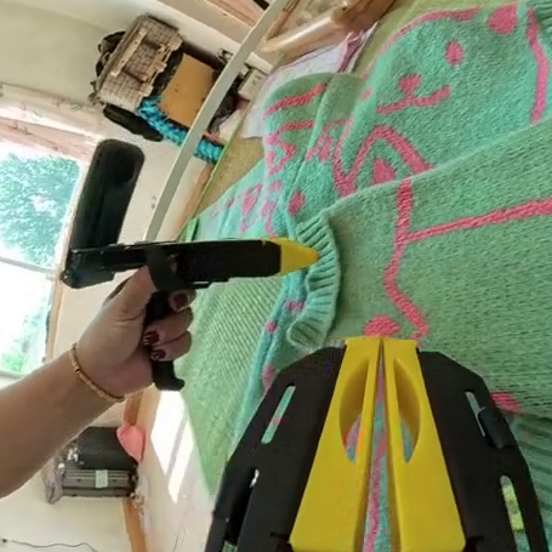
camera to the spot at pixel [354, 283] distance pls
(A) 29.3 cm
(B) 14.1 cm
A
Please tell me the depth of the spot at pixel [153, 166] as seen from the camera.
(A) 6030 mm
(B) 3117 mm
B
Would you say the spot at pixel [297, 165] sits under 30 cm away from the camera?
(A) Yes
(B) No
B
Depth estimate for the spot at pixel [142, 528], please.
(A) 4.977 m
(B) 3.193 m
B
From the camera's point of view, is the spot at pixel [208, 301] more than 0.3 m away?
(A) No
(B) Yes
B
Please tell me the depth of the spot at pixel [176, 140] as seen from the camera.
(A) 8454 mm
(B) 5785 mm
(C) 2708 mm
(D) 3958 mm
C
